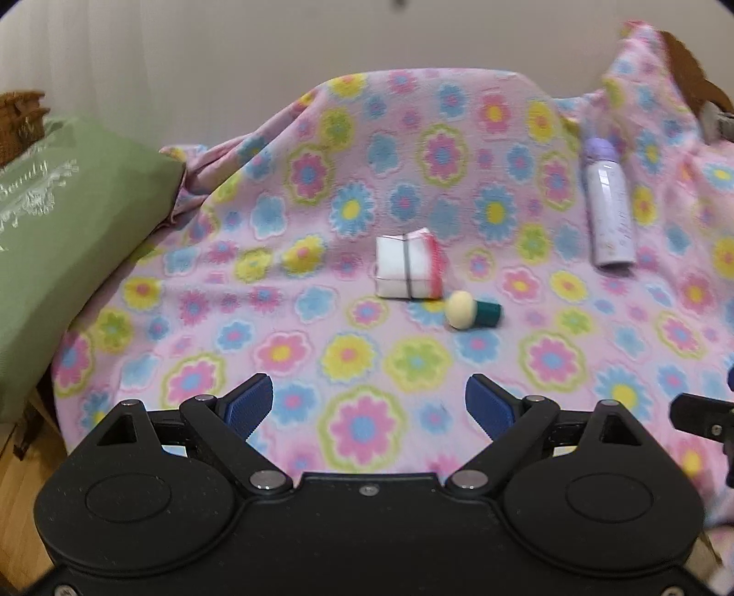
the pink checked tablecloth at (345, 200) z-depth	can't see any pink checked tablecloth
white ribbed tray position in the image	can't see any white ribbed tray
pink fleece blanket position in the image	(413, 358)
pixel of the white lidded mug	not in view
